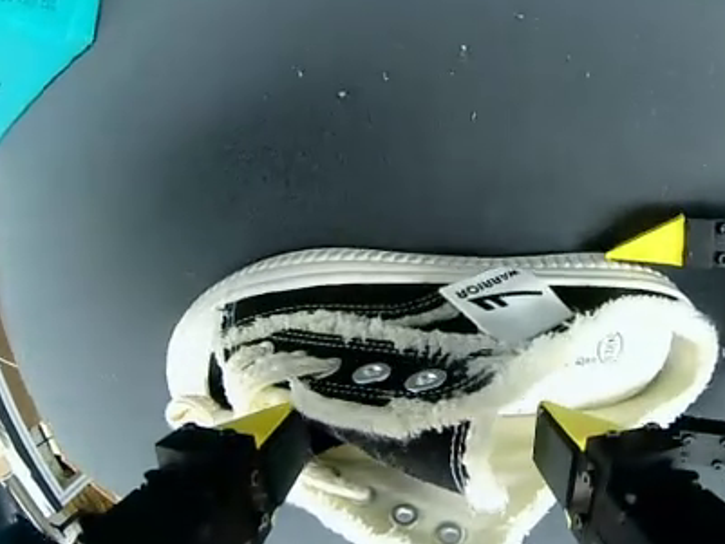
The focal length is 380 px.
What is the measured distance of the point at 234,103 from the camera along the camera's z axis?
0.605 ft

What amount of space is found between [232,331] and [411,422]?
87mm

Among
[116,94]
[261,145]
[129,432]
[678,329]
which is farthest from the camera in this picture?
[129,432]

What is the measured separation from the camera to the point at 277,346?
0.448ft

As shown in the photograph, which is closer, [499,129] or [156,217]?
[499,129]

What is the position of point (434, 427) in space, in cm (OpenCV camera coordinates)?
(1.9, 4.3, 9.7)

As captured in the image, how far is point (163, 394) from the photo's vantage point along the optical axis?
0.847ft

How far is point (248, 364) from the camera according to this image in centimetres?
13.6

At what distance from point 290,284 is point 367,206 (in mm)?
52

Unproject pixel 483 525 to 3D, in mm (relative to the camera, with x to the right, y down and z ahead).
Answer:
(37, 86, 104)

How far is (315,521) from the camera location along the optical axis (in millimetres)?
250

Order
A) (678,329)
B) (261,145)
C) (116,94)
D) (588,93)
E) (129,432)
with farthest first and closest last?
(129,432) > (116,94) > (261,145) > (588,93) > (678,329)

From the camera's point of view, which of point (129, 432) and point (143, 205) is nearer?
point (143, 205)

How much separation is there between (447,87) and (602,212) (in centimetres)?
9.0

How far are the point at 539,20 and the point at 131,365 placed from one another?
1.158ft

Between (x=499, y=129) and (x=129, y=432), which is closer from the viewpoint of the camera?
(x=499, y=129)

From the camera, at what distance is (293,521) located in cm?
25.7

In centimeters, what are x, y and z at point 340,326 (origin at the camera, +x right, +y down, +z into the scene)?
(-0.8, 1.9, 13.2)

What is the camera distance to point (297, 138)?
0.179m

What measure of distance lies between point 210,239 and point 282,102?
0.086m

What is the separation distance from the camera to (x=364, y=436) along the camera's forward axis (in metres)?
0.104

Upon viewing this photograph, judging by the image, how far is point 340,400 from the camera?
0.363 ft

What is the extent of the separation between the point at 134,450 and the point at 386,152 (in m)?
0.363
